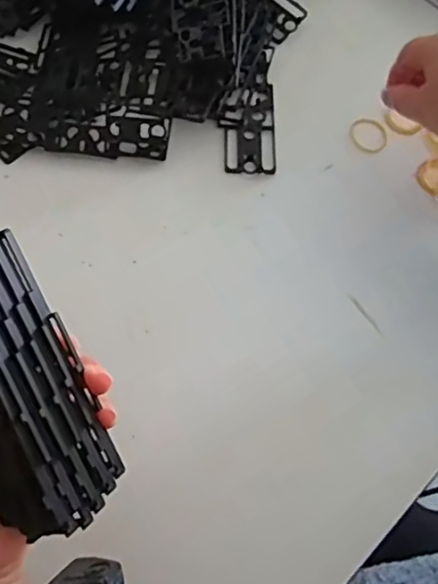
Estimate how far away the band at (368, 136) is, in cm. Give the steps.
Edges: (349, 136), (388, 136)
Physical span ≈ 3.0 cm
Span in the image = 388 − 349 = 39 px
Focal length ≈ 620 px
Distance = focal length × physical span / span in the image = 620 × 3.0 / 39 = 47.7 cm
